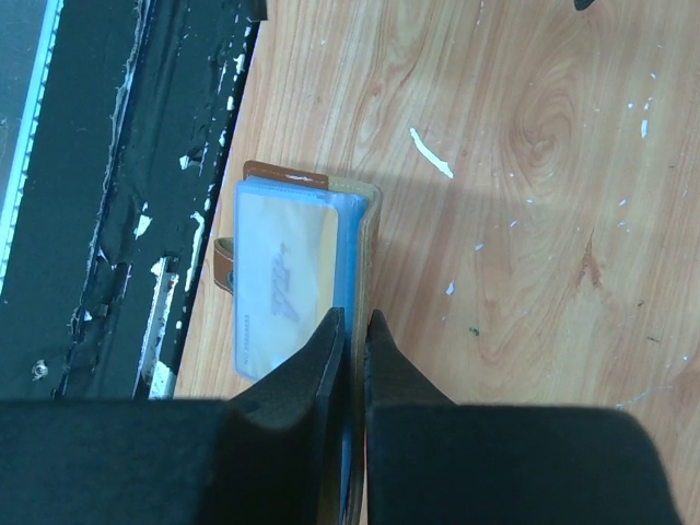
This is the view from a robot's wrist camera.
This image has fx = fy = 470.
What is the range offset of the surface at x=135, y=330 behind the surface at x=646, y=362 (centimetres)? Roughly 5.5 cm
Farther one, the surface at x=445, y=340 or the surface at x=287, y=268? The surface at x=445, y=340
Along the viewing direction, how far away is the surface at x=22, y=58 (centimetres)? Roughly 28.9 cm
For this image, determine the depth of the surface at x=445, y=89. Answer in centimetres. Roughly 24.4 cm
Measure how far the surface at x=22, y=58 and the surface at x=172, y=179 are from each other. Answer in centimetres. Roughly 12.1 cm
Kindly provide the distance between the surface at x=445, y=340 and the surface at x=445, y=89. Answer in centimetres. Roughly 13.2 cm
